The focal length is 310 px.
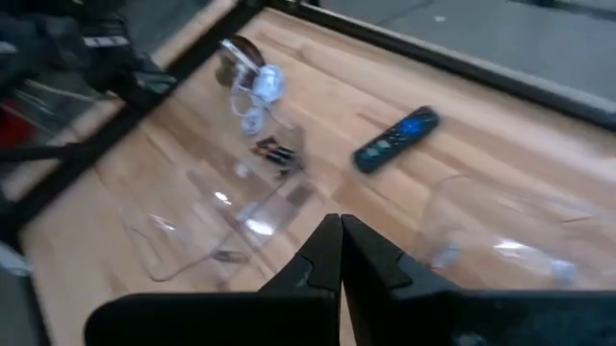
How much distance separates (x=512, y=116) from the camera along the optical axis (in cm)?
43.4

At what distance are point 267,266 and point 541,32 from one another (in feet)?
5.985

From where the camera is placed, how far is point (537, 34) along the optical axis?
5.037 feet

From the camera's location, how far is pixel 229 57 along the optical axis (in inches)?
22.68

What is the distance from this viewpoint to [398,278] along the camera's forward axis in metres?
0.063

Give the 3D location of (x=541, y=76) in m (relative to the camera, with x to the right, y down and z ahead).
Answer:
(1.043, -0.445, 1.417)

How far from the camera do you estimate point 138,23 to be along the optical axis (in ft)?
8.903

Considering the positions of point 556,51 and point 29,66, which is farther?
point 556,51

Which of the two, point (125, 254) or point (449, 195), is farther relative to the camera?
point (125, 254)

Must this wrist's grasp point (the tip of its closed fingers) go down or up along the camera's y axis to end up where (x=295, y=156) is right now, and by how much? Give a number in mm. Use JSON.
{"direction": "up", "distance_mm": 47}

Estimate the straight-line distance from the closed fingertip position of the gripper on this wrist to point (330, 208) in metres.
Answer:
0.345

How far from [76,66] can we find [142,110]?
283 millimetres

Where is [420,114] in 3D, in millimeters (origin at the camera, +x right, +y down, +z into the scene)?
(155, -85, 454)

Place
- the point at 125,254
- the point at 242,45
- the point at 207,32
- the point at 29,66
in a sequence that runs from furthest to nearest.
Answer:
1. the point at 207,32
2. the point at 242,45
3. the point at 125,254
4. the point at 29,66

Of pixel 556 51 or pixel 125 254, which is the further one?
pixel 556 51

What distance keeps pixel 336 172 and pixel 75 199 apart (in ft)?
1.771

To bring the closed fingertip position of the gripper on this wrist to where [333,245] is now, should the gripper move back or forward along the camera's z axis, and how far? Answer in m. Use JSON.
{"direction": "back", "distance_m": 0.030}

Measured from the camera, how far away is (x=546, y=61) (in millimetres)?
1446

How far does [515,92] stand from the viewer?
44.4 centimetres

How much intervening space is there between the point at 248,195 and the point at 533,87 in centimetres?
44.5

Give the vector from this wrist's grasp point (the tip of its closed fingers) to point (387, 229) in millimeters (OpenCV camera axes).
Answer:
(87, 55, 304)

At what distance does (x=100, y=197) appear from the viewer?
1.992ft

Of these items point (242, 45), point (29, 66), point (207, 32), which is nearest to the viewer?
point (29, 66)

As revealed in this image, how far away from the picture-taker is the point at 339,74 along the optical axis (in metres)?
0.572

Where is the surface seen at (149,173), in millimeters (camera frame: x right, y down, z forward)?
(-314, 0, 598)

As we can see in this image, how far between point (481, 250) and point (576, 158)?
16.9 centimetres

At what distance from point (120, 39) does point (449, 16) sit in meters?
1.837
